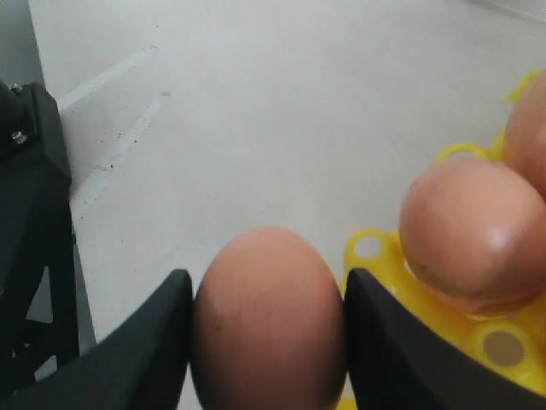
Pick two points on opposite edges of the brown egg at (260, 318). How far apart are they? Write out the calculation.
Real span ≈ 3.6 cm
Edges: (194, 318), (343, 318)
Span in pixels = 343 − 194 = 149 px
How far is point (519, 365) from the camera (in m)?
0.111
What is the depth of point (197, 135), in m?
0.287
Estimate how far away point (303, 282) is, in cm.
9.8
